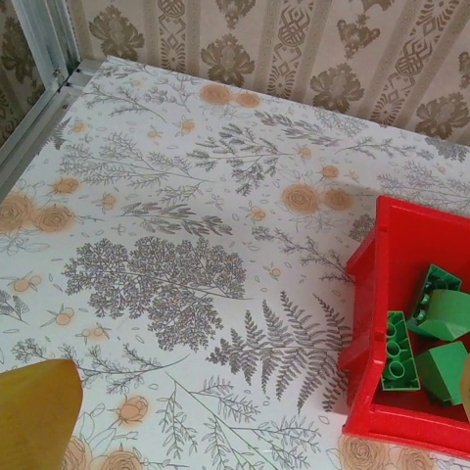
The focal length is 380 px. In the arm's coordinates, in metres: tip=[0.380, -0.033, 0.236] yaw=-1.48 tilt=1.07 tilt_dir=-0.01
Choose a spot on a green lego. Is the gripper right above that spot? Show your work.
Green lego: at (399, 377)
Going straight down, the gripper lands at: (216, 456)
Offset right in the picture ≈ 0.138 m
Offset up in the picture ≈ 0.053 m
Picture right, in the arm's axes = (cos(yaw), sin(yaw)) = (cos(-1.48), sin(-1.48)) = (0.091, -0.996)
Picture up, in the arm's axes = (-sin(yaw), cos(yaw)) = (0.996, 0.091)
Move = offset right * picture right + offset up * picture up = 0.138 * (0.091, -0.996) + 0.053 * (0.996, 0.091) = (0.065, -0.133) m
New position = tip + move = (0.380, -0.033) + (0.065, -0.133) = (0.445, -0.166) m
Distance to move = sqrt(0.065^2 + (-0.133)^2) = 0.148 m
Lined up (within 0.02 m)? 0.148 >= 0.02, so no
